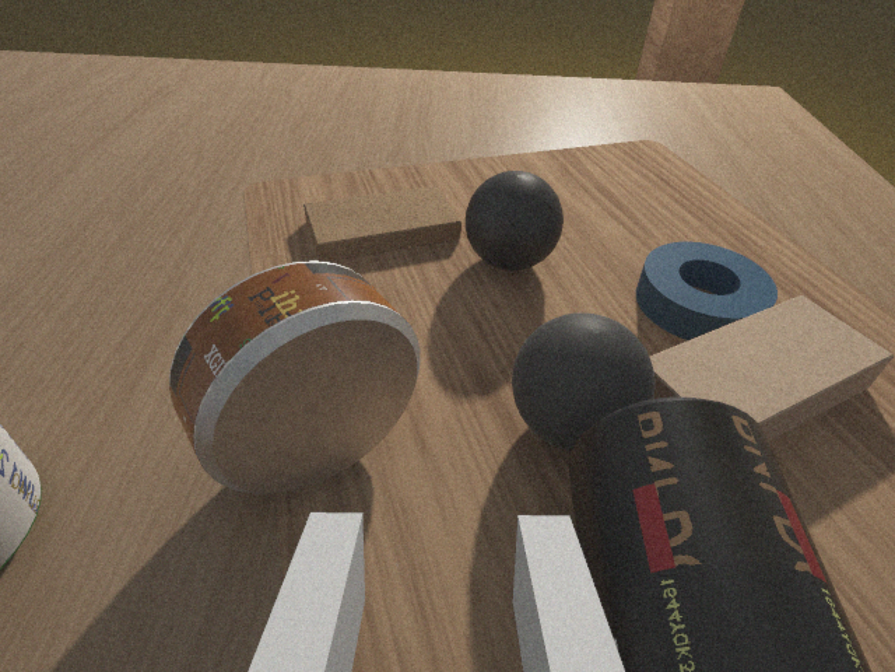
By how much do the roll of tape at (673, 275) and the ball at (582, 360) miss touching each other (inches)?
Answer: 2.4
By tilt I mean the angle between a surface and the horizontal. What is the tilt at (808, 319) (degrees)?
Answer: 0
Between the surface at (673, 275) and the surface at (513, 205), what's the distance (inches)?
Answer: 3.7
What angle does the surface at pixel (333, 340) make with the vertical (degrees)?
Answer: 0
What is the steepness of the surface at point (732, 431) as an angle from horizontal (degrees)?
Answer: 15
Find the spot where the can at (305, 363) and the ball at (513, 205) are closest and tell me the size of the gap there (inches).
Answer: 3.8
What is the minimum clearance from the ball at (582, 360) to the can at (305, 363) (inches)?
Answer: 1.5
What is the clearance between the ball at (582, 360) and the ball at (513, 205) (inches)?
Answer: 2.7
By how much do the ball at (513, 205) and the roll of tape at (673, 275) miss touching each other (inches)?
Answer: 1.9
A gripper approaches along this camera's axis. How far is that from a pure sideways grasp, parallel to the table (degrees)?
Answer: 43
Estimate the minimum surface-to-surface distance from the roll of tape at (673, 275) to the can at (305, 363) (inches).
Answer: 5.7
